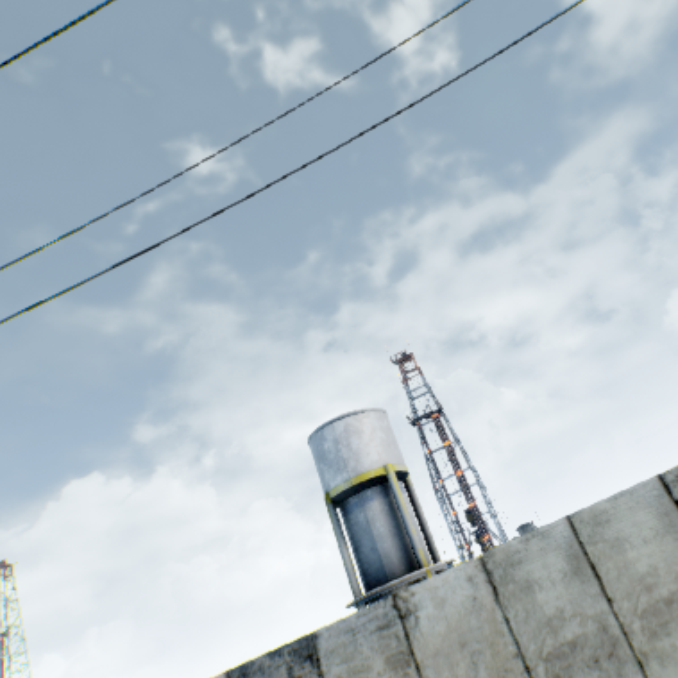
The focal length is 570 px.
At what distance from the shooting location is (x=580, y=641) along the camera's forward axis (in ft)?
21.3

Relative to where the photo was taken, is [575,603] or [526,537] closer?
[575,603]

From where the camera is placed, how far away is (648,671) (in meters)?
6.15

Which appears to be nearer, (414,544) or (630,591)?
(630,591)

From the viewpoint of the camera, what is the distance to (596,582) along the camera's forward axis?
661cm

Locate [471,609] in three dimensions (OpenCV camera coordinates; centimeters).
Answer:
(168, 329, 708)

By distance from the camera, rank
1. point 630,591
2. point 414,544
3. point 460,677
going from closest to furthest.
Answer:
point 630,591 → point 460,677 → point 414,544

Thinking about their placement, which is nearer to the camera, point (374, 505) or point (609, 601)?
point (609, 601)

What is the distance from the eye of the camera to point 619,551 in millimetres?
6597

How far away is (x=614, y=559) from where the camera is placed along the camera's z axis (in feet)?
21.6

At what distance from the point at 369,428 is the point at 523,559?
20557 millimetres

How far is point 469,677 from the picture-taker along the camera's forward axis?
22.5 ft

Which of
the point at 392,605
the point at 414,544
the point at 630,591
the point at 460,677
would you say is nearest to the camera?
the point at 630,591

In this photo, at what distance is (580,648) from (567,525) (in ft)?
4.31

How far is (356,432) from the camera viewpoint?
27288mm

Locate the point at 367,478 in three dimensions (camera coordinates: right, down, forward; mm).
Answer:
(1527, 6216, 26286)

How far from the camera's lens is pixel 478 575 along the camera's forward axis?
716 centimetres

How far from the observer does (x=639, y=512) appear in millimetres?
6628

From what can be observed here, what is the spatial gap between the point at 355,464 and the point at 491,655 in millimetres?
19926

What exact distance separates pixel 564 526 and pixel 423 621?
211 centimetres

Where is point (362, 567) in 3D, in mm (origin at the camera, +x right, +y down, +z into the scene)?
(1272, 9964, 25901)

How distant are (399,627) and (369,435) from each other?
20.0m

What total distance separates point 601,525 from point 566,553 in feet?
1.82
